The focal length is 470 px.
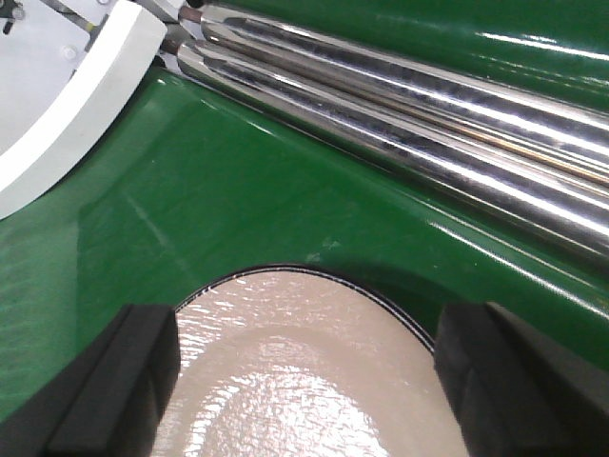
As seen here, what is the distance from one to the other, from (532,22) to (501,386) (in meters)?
0.24

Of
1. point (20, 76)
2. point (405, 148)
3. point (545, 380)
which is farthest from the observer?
point (20, 76)

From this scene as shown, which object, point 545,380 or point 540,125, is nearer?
point 545,380

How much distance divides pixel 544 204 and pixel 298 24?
216 mm

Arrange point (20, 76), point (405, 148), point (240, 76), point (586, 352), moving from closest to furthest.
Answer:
point (586, 352) < point (405, 148) < point (240, 76) < point (20, 76)

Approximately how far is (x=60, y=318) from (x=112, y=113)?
0.18m

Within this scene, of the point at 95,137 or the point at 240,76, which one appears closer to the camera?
the point at 240,76

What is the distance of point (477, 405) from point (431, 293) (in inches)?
6.37

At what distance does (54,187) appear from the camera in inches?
17.36

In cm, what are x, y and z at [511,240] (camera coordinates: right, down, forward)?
(10.4, 1.3, 23.5)

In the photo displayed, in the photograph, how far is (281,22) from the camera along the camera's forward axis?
1.166ft

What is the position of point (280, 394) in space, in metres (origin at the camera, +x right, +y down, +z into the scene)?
(-0.011, 0.090, 0.235)

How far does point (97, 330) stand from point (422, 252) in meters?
0.26

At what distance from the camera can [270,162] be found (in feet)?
1.06

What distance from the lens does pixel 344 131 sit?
0.987 feet

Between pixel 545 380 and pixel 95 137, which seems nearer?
pixel 545 380

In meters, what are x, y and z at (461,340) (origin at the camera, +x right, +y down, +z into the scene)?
(0.032, 0.026, 0.097)

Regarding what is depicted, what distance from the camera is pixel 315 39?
1.097ft

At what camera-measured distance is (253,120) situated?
34.3 cm

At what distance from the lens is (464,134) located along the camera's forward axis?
26.2 cm

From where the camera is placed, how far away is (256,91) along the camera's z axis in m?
0.35

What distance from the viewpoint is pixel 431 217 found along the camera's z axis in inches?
10.15

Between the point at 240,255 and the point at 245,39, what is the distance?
174 mm
